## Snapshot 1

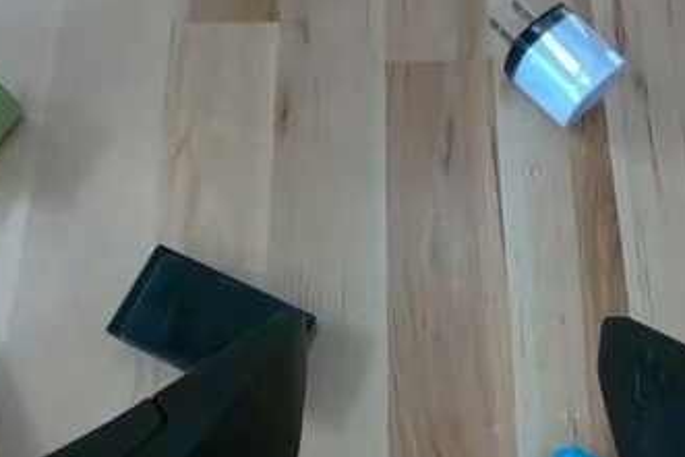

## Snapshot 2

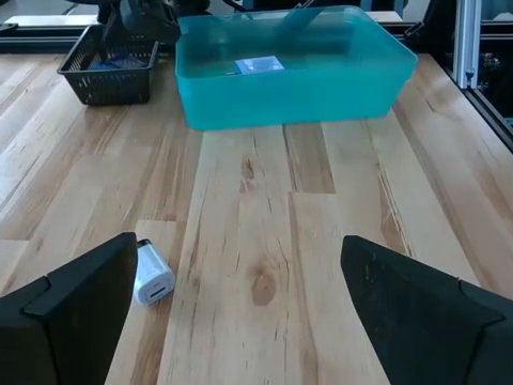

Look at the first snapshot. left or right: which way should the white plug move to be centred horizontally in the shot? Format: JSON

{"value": "left"}

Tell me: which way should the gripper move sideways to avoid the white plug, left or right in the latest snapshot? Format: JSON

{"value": "right"}

